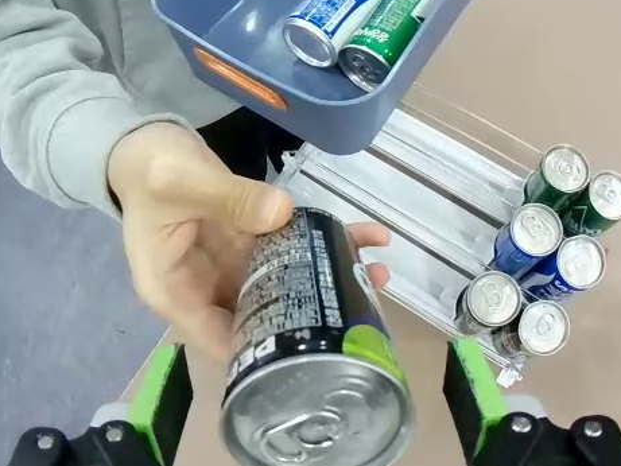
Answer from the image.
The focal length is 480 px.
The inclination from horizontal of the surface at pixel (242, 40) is 10°.
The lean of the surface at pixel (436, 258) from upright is 90°.
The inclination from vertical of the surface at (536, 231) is 87°.
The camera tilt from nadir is 18°.
